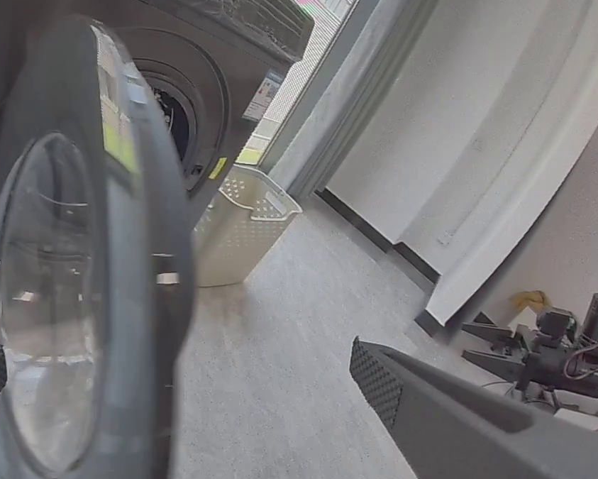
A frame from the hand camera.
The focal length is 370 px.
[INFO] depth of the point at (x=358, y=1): 6.8 feet
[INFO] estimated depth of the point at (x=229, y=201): 3.3 feet
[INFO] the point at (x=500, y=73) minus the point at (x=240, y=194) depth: 3.3 feet
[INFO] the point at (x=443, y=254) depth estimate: 9.5 feet
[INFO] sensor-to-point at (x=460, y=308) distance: 7.2 feet
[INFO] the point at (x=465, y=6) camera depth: 7.6 feet
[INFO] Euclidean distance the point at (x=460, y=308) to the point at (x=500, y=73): 5.1 feet
